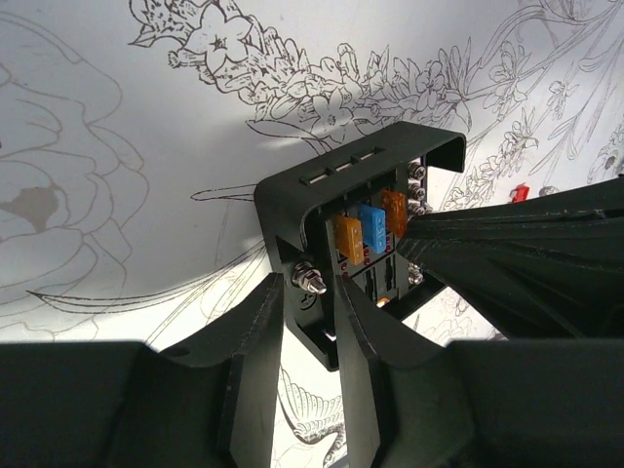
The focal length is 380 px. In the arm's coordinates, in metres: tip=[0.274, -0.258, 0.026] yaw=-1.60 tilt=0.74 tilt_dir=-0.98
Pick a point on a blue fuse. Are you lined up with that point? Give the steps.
Blue fuse: pixel (371, 216)
Spot straight below the gripper: (285, 272)
Gap right in the picture ≈ 0.029 m
Gap up in the picture ≈ 0.024 m
Picture right, in the arm's axes = (cos(yaw), sin(yaw)) = (cos(-1.60), sin(-1.60)) = (-0.029, -1.000)
Picture up, in the arm's axes = (-sin(yaw), cos(yaw)) = (1.000, -0.029)
Move = gap right × picture right + gap up × picture up = 0.029 × (-0.029, -1.000) + 0.024 × (1.000, -0.029) = (0.023, -0.030) m
New position = tip + move = (0.274, -0.258) + (0.023, -0.030) = (0.297, -0.288) m
Length of the move = √(0.023² + (-0.030)²) = 0.038 m
Lined up (within 0.02 m)? 0.038 ≥ 0.02, so no
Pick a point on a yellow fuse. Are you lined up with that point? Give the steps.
Yellow fuse: pixel (349, 244)
Spot straight below the gripper: (285, 272)
Gap right in the picture ≈ 0.018 m
Gap up in the picture ≈ 0.016 m
Picture right, in the arm's axes = (cos(yaw), sin(yaw)) = (cos(-1.60), sin(-1.60)) = (-0.029, -1.000)
Picture up, in the arm's axes = (-sin(yaw), cos(yaw)) = (1.000, -0.029)
Move = gap right × picture right + gap up × picture up = 0.018 × (-0.029, -1.000) + 0.016 × (1.000, -0.029) = (0.015, -0.018) m
New position = tip + move = (0.274, -0.258) + (0.015, -0.018) = (0.289, -0.276) m
Length of the move = √(0.015² + (-0.018)²) = 0.023 m
Lined up (within 0.02 m)? 0.023 ≥ 0.02, so no
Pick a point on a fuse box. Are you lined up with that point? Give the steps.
Fuse box: pixel (334, 214)
Spot straight below the gripper: (285, 272)
Gap right in the picture ≈ 0.015 m
Gap up in the picture ≈ 0.025 m
Picture right, in the arm's axes = (cos(yaw), sin(yaw)) = (cos(-1.60), sin(-1.60)) = (-0.029, -1.000)
Picture up, in the arm's axes = (-sin(yaw), cos(yaw)) = (1.000, -0.029)
Move = gap right × picture right + gap up × picture up = 0.015 × (-0.029, -1.000) + 0.025 × (1.000, -0.029) = (0.025, -0.016) m
New position = tip + move = (0.274, -0.258) + (0.025, -0.016) = (0.299, -0.274) m
Length of the move = √(0.025² + (-0.016)²) = 0.030 m
Lined up (within 0.02 m)? 0.030 ≥ 0.02, so no
